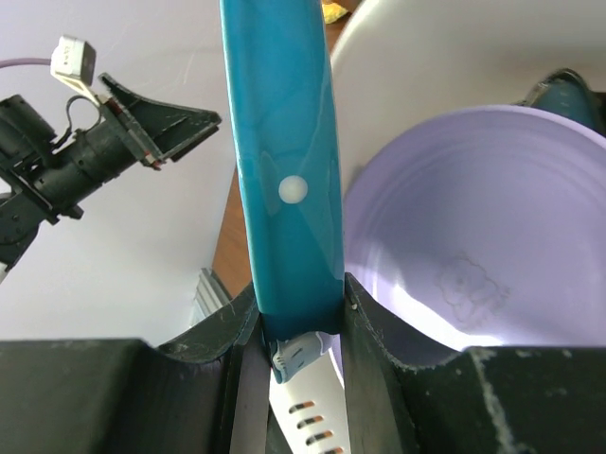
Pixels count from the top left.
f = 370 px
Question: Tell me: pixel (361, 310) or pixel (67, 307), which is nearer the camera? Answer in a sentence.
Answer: Of pixel (361, 310) and pixel (67, 307), the camera is closer to pixel (361, 310).

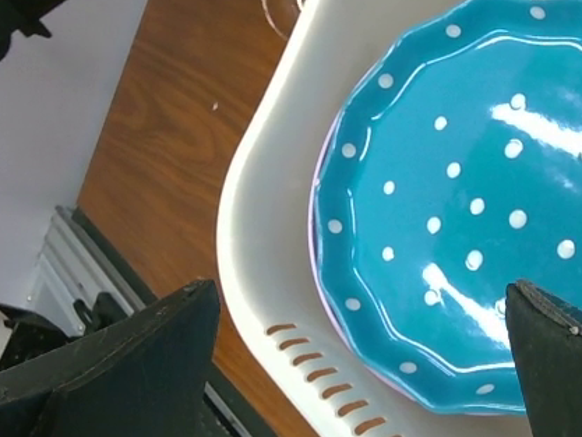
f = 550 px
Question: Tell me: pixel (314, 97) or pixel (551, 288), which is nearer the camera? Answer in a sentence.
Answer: Of pixel (314, 97) and pixel (551, 288), the camera is closer to pixel (551, 288).

